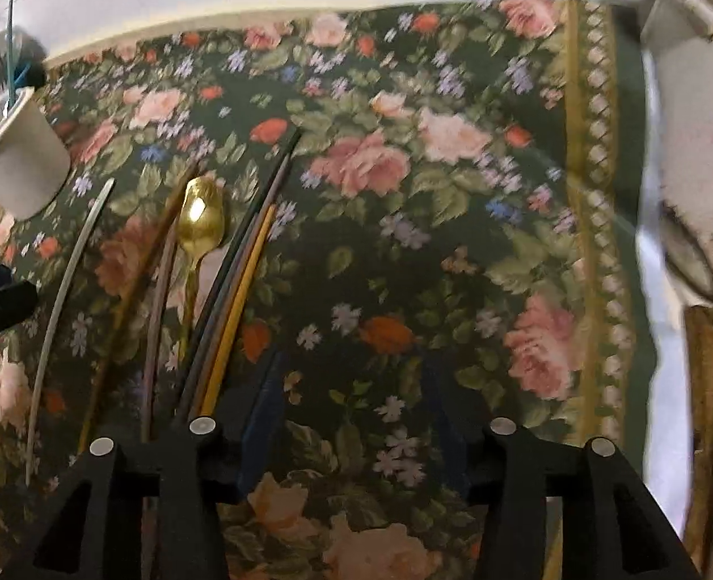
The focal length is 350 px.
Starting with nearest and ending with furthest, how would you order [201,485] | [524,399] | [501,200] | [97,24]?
[201,485] < [524,399] < [501,200] < [97,24]

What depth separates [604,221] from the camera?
0.208 m

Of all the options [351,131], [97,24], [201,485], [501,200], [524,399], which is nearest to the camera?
[201,485]

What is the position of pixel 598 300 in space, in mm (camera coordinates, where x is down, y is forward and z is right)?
(8, 181, 151)

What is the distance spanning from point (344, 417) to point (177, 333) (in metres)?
0.102

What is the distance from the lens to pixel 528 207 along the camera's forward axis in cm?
20.9

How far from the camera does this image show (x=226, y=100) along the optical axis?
251 mm

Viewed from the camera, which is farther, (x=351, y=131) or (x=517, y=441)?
(x=351, y=131)

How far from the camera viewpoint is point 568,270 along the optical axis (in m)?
0.189

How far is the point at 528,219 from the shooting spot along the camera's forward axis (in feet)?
0.672

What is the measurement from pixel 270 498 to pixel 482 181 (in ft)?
0.739

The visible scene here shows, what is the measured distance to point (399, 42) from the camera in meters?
0.249

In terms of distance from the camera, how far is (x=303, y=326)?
0.168m

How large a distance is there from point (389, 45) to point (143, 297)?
0.281m

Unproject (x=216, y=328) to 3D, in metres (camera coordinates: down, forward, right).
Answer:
(0.020, 0.169, -0.071)

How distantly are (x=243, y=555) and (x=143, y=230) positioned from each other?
204 millimetres

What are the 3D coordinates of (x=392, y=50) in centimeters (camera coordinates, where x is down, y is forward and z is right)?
(-21.1, 25.6, 3.4)

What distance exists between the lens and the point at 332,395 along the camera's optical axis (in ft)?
0.515

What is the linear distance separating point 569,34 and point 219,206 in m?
0.271

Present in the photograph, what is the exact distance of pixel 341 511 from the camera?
0.140 m

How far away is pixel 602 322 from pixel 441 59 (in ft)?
0.770

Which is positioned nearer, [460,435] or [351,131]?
[460,435]
